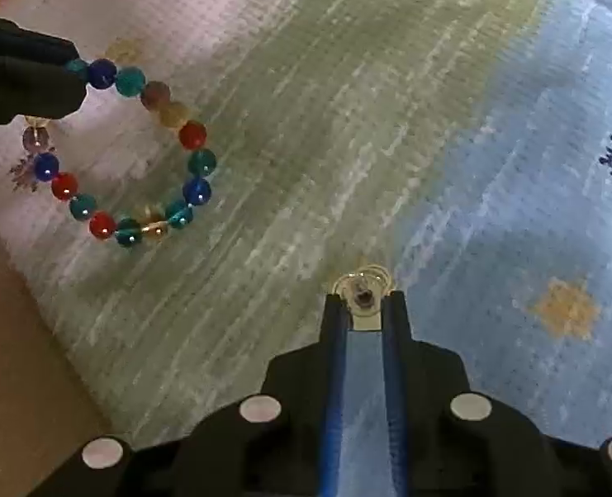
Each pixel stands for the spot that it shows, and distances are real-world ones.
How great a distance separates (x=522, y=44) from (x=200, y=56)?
0.125 m

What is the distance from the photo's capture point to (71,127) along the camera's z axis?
182 mm

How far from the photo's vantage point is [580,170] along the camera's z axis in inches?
5.99

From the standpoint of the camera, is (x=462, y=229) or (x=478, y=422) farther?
(x=462, y=229)

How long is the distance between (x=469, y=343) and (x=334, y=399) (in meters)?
0.068

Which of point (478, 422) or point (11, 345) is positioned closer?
point (478, 422)

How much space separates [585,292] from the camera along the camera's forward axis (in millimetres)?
142

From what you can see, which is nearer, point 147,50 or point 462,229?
point 462,229

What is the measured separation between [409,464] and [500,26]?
0.540 ft

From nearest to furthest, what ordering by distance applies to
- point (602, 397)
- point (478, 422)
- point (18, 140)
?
point (478, 422) → point (602, 397) → point (18, 140)

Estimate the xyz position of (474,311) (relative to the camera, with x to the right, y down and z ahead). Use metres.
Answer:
(0.050, 0.020, 0.146)

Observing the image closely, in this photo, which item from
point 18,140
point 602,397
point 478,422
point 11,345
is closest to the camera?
point 478,422

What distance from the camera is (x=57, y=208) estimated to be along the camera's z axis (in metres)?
0.172

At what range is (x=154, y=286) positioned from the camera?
6.35 inches

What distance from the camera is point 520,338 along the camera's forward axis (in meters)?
0.141

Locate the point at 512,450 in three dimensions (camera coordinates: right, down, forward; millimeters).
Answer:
(30, 32, 68)

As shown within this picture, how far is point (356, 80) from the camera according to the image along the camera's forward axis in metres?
0.173

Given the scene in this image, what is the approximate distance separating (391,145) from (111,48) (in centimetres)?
12.4

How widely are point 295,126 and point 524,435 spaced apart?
0.130m

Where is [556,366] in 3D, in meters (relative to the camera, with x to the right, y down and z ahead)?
(0.074, 0.038, 0.137)

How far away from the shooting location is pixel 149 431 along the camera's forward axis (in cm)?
14.8

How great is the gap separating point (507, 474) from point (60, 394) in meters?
0.144

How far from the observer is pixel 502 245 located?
0.151 metres
